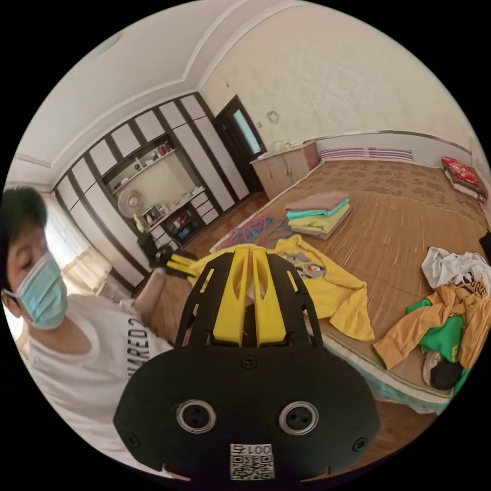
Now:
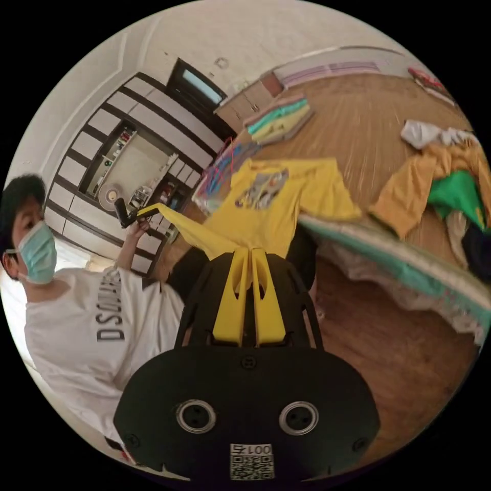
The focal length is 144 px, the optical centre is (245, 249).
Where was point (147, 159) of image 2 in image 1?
[174, 181]
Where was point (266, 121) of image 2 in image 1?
[308, 215]
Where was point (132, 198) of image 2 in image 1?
[148, 212]
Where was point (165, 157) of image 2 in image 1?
[192, 186]
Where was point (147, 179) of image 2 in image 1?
[167, 199]
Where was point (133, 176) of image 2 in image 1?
[156, 191]
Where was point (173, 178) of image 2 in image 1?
[192, 208]
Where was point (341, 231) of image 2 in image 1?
[349, 357]
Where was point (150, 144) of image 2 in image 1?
[182, 167]
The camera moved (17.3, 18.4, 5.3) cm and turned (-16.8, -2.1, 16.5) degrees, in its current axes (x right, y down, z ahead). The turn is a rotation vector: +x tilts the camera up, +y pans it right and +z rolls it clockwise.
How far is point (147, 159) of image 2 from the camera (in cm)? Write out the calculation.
In image 1: (174, 181)
Lens distortion: too large to triangulate
Depth: about 259.4 cm
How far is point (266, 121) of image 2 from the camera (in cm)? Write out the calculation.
In image 1: (308, 215)
Lens distortion: too large to triangulate
Depth: about 60.1 cm
